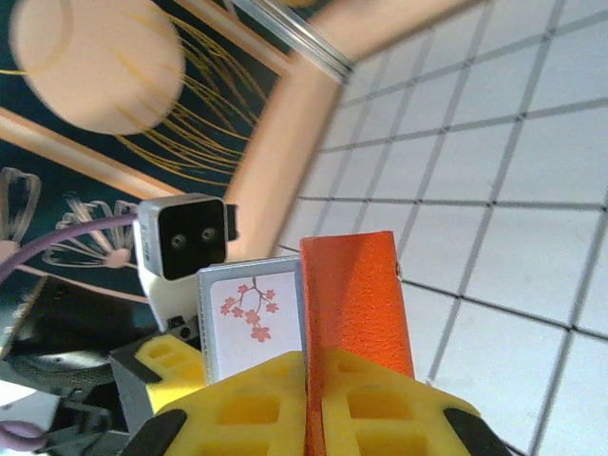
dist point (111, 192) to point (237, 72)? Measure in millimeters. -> 331 millimetres
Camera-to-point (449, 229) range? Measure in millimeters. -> 409 millimetres
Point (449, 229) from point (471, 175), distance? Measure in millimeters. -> 66 millimetres
